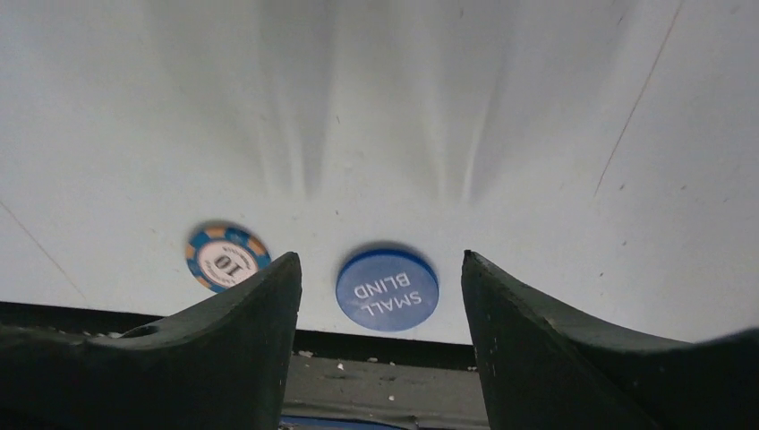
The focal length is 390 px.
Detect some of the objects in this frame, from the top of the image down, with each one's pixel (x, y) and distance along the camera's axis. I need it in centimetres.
1. poker chip: [220, 257], 17.7 cm
2. blue small blind button: [384, 289], 18.2 cm

